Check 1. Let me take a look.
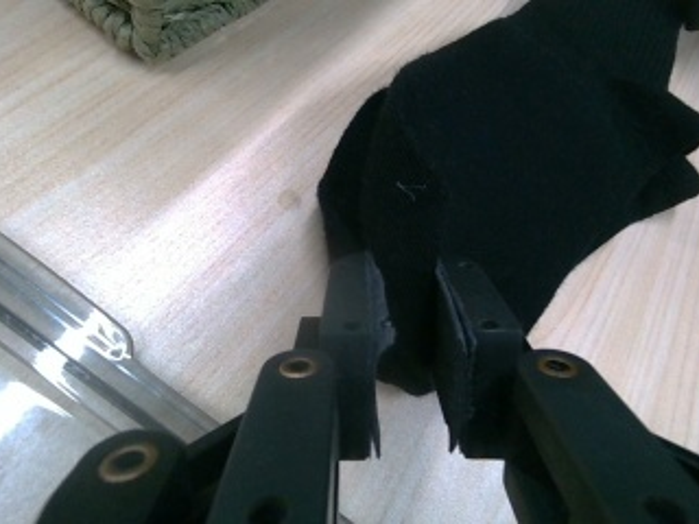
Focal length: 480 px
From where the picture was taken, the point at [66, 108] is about 111 mm away.
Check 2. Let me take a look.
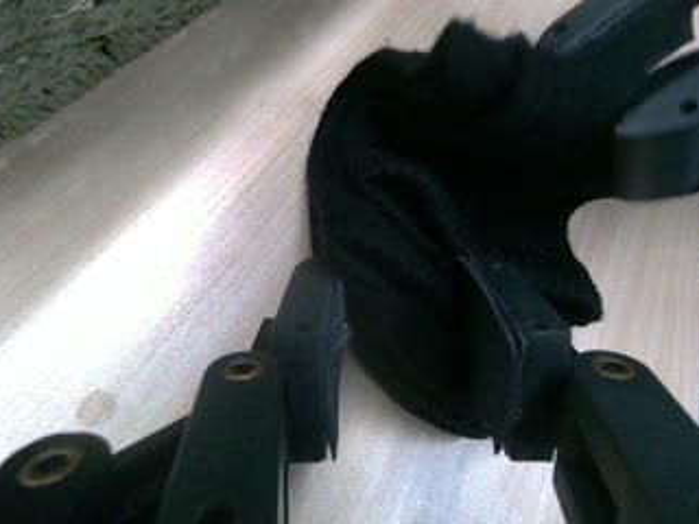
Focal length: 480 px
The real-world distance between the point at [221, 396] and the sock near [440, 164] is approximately 61 mm.
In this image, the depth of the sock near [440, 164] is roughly 95 mm.
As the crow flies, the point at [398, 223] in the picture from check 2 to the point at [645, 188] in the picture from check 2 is 47 mm.
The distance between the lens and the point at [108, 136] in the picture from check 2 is 107 mm.
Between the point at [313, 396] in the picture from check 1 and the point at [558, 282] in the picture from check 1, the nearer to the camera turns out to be the point at [313, 396] in the picture from check 1.
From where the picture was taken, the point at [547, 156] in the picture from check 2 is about 97 mm away.
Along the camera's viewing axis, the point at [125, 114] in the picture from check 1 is 116 mm out.
